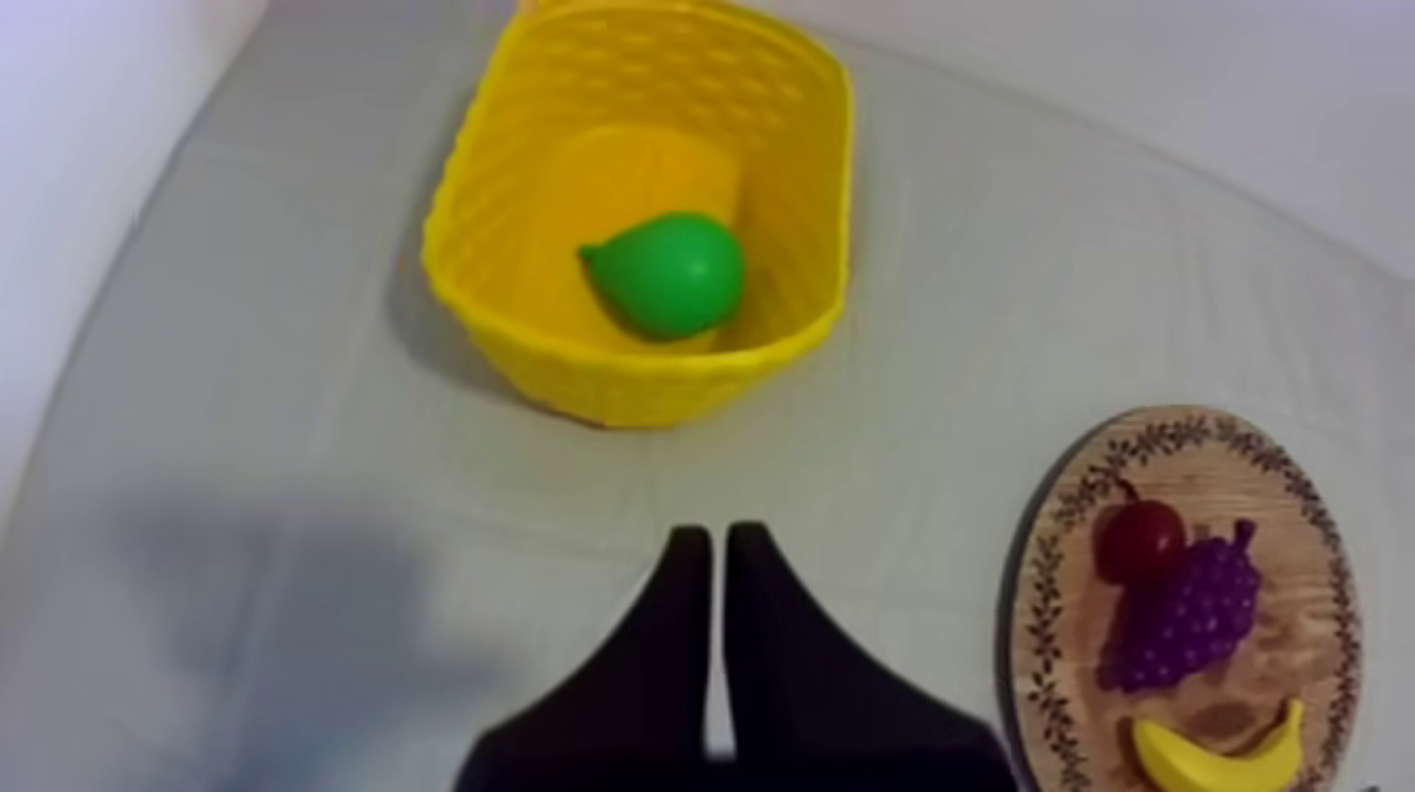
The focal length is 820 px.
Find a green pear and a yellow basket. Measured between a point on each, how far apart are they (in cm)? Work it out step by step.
Green pear: pixel (670, 272), depth ≈ 42.7 cm
Yellow basket: pixel (811, 232), depth ≈ 40.7 cm
Offset across the image ≈ 7.4 cm
Depth offset = 42.7 - 40.7 = 2.0 cm
Straight-line distance = √(offset across the image² + depth offset²) = √(7.4² + 2.0²) = 7.7 cm
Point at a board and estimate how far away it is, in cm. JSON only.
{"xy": [1047, 632], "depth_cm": 42.7}
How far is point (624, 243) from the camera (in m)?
0.440
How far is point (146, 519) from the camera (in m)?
0.386
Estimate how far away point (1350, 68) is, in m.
0.444
